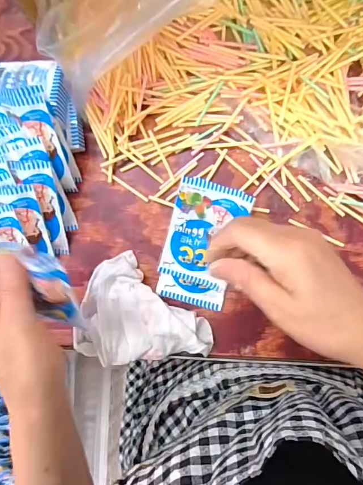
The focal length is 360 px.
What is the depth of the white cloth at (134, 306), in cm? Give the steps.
Endpoints: (72, 330), (212, 331)
Actual span ≈ 14.5 cm
Apparent span = sqrt((212 - 72)^2 + (331 - 330)^2) = 140 px
Distance from the camera = focal length * actual span / apparent span = 360 * 14.5 / 140 = 37.3 cm
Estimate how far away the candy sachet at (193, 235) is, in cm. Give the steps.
Endpoints: (220, 184), (183, 302)
Actual span ≈ 13.1 cm
Apparent span = sqrt((220 - 183)^2 + (302 - 184)^2) = 124 px
Distance from the camera = focal length * actual span / apparent span = 360 * 13.1 / 124 = 38.0 cm
